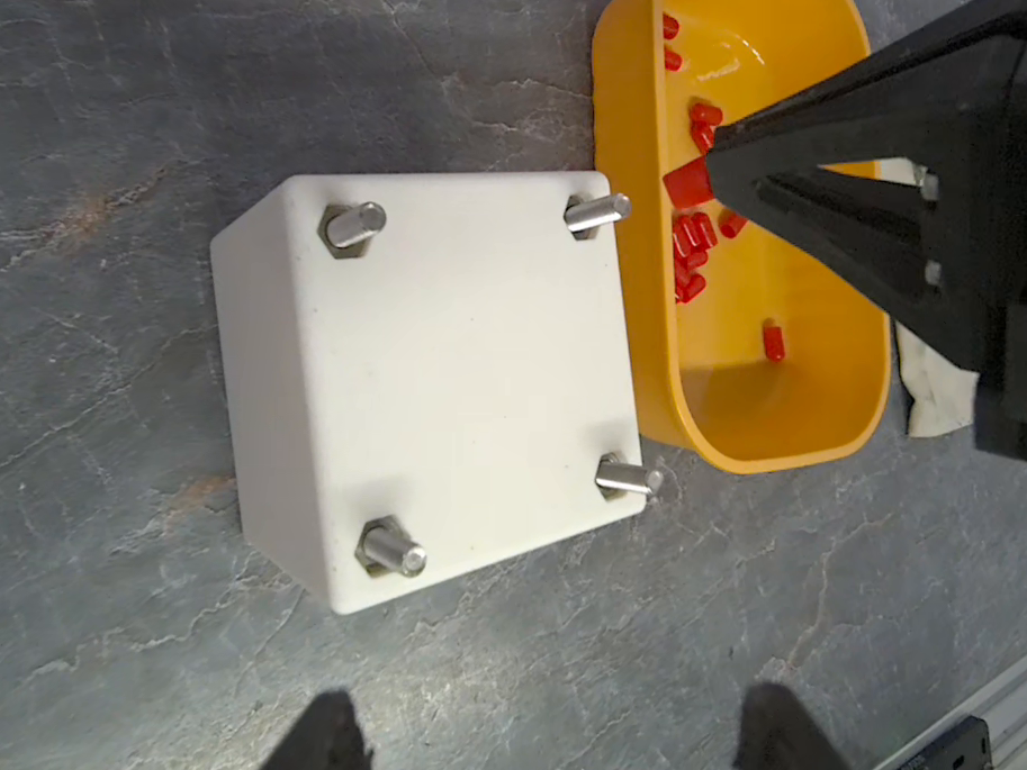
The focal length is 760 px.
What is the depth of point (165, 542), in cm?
26.9
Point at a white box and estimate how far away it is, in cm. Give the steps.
Pixel: (428, 378)
Opposite edges: (404, 175), (451, 577)
Size in pixels = √((451 − 404)² + (577 − 175)²) = 405 px
True size ≈ 10.6 cm
Distance = focal length × true size / size in pixels = 760 × 10.6 / 405 = 19.9 cm
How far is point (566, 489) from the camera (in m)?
0.235
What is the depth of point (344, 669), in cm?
30.2
